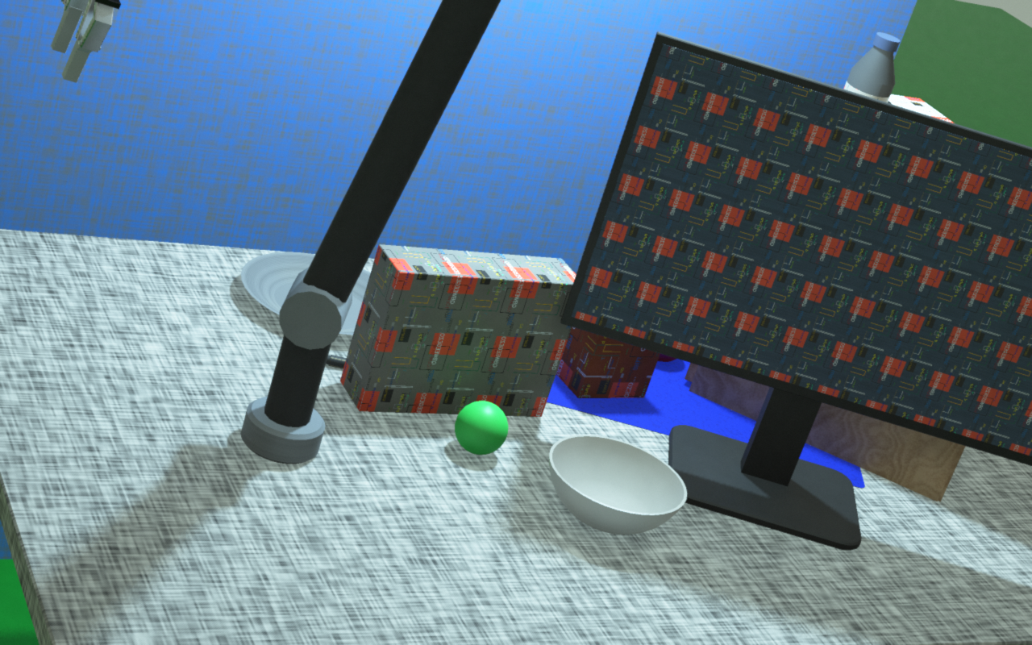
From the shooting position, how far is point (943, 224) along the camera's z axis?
1977 millimetres

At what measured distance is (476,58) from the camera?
8.545ft

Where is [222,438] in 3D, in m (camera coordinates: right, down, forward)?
(-0.292, 0.115, 1.893)

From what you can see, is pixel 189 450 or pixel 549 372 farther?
pixel 549 372

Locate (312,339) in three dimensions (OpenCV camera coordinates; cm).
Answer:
(-19.6, 1.7, 182.6)

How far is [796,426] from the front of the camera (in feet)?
6.880

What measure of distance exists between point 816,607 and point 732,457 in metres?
0.267

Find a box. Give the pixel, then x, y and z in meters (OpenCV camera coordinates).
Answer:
(458, 331), at (-0.061, 0.010, 2.019)

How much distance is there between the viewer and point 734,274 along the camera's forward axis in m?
2.019

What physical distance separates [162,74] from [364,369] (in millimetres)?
631

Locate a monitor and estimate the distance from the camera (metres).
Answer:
[813,273], 2.011 metres

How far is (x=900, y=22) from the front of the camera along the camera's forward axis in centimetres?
286.5

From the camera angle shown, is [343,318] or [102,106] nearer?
[343,318]

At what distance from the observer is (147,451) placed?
1.830 meters

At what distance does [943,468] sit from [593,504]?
0.528 metres

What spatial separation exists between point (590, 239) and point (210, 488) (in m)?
0.492

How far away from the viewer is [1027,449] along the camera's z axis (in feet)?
6.803

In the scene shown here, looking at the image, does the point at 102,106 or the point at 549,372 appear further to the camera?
the point at 102,106

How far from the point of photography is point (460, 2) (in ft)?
5.548
